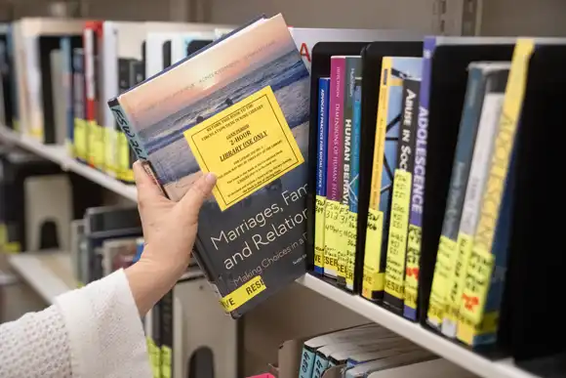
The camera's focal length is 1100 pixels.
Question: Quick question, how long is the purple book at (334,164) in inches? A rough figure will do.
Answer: 9in

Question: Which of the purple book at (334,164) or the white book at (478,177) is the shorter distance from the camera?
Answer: The white book

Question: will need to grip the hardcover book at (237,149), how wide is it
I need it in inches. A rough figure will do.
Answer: 7in

